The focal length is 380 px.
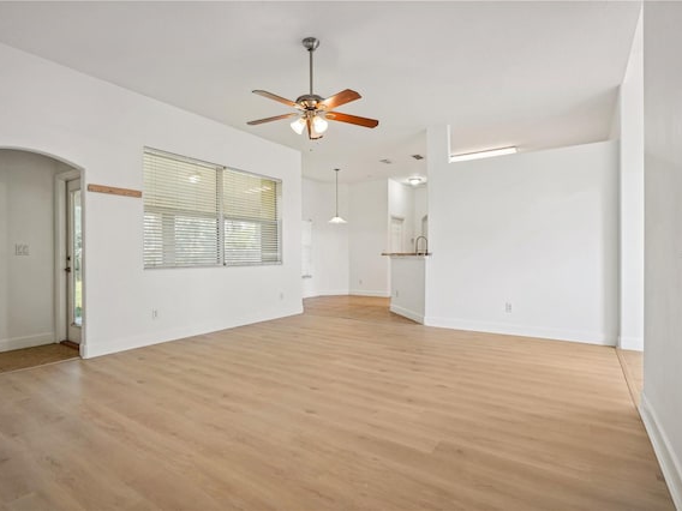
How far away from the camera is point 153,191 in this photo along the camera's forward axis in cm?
478

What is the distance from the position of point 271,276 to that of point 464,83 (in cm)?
412

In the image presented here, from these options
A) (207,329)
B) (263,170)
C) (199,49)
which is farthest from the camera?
(263,170)

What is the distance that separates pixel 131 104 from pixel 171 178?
3.13 feet

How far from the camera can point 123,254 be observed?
14.4ft

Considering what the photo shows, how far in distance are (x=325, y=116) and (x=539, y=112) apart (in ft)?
11.0

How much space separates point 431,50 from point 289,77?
1518 millimetres

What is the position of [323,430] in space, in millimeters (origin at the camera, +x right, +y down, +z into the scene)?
(-110, 1089, 2345)

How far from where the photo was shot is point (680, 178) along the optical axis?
1700 millimetres

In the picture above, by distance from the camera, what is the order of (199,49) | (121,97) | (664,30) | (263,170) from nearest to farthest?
(664,30)
(199,49)
(121,97)
(263,170)

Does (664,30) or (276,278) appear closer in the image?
(664,30)

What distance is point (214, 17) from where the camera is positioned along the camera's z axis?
3099 millimetres

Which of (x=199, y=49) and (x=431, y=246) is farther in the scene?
(x=431, y=246)

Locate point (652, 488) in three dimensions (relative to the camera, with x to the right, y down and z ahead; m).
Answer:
(1.44, 1.08, 1.75)

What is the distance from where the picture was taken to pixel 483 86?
4418mm

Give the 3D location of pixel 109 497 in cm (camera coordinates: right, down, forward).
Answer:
(-104, 109, 169)

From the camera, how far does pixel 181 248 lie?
16.8 ft

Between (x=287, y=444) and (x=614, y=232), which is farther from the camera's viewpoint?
(x=614, y=232)

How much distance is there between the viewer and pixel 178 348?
445cm

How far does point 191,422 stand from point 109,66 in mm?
3655

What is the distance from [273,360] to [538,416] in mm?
2465

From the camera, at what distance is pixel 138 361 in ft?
12.7

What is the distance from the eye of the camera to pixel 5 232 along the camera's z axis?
436cm
